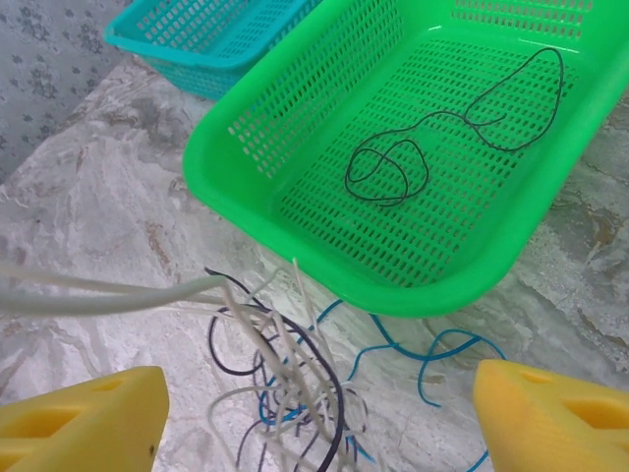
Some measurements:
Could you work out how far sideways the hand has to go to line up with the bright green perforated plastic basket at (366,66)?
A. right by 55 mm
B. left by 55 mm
A
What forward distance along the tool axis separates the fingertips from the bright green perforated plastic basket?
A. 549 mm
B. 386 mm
B
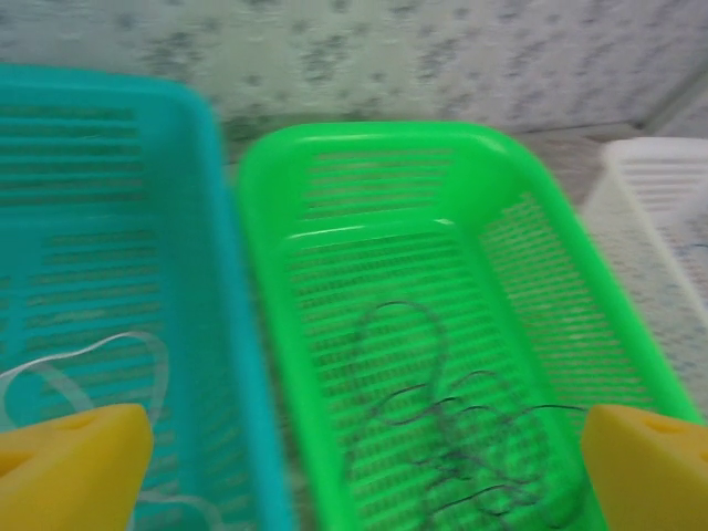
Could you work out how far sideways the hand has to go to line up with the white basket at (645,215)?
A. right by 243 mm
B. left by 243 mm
A
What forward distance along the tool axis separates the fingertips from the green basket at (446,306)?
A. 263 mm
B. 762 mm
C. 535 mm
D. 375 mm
A
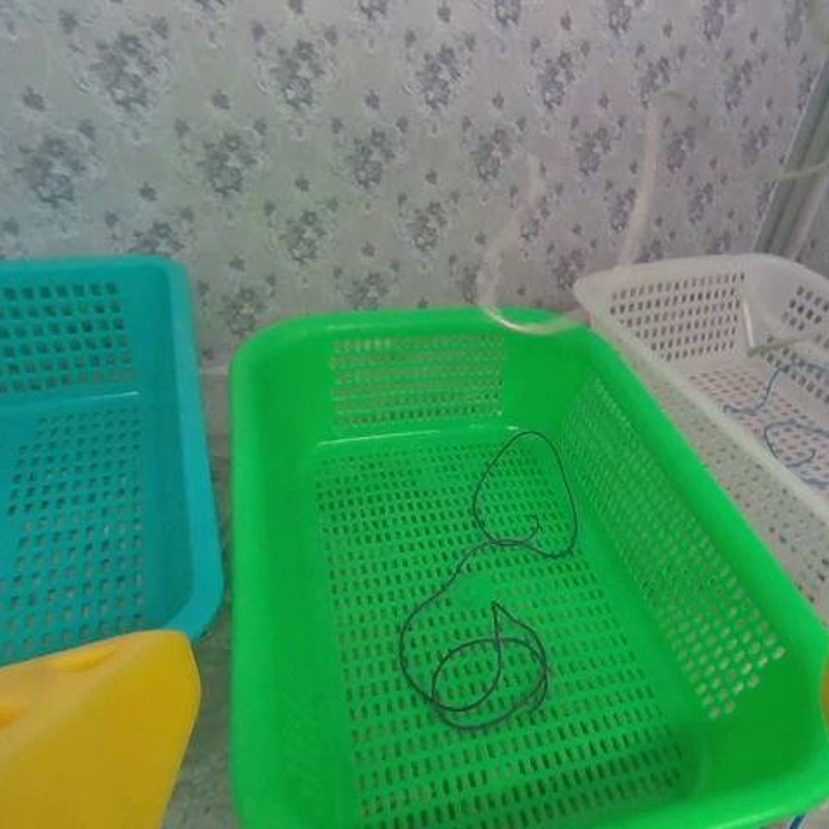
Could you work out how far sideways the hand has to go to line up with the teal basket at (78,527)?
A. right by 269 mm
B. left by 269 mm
B
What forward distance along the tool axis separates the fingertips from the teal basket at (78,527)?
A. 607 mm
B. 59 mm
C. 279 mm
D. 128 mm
C
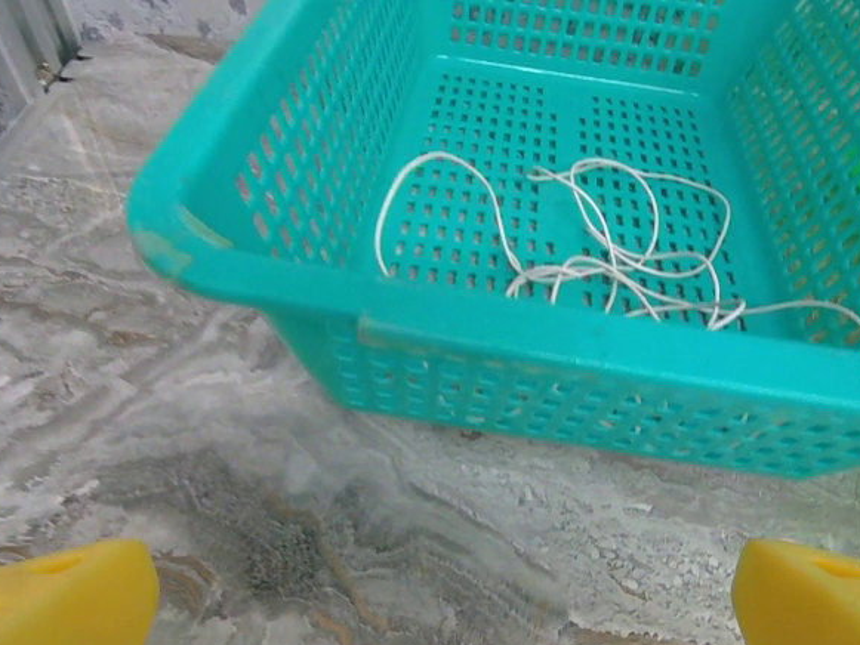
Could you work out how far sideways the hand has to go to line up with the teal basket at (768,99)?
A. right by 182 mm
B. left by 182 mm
A
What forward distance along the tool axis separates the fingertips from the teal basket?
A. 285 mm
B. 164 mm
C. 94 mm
A
